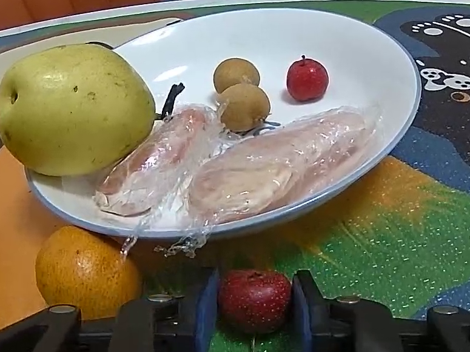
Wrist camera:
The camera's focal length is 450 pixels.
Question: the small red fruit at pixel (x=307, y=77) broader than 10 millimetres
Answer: Yes

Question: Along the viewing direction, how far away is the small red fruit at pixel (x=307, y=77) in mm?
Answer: 254

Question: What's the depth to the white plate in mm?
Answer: 242

